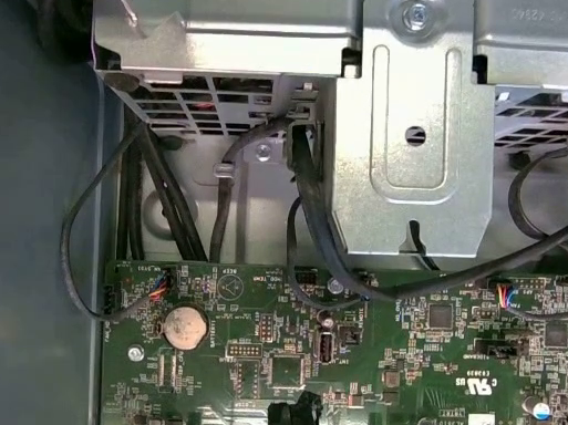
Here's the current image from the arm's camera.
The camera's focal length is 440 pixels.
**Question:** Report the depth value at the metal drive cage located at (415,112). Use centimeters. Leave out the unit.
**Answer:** 13.5

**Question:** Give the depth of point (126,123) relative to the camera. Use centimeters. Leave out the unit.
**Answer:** 21.0

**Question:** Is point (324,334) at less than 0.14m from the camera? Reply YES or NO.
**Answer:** NO.

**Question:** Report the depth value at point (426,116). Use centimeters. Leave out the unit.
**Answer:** 13.5

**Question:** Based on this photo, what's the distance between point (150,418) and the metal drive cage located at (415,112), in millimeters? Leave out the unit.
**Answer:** 179

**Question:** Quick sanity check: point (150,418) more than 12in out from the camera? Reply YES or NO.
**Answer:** NO.

